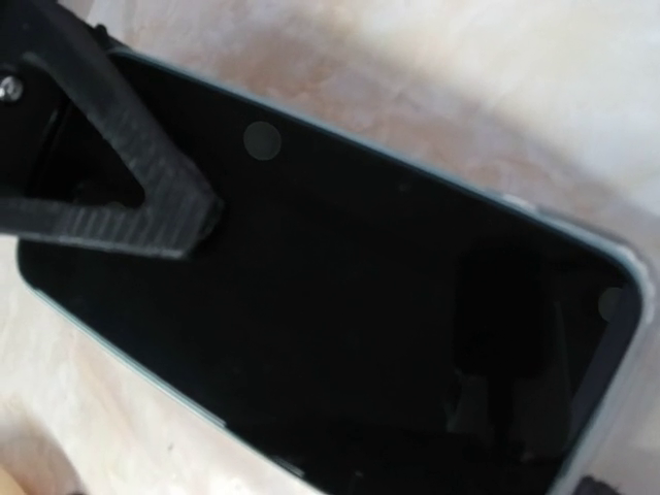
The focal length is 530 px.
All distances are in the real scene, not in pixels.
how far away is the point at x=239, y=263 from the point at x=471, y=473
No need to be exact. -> About 6 cm
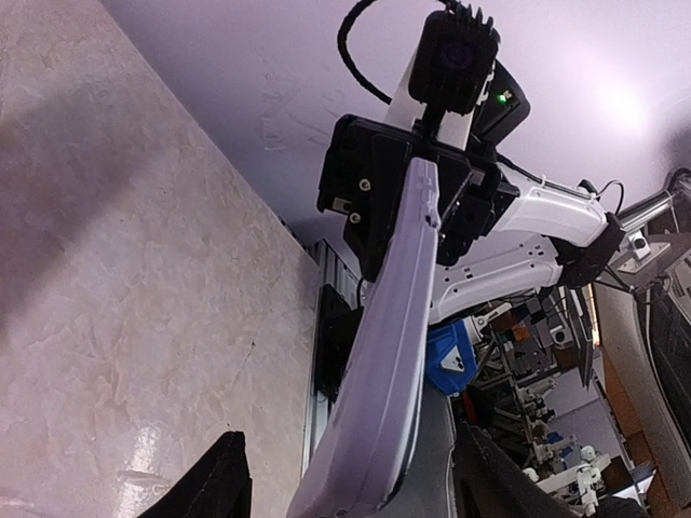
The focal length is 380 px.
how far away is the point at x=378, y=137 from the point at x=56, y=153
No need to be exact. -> About 27 cm
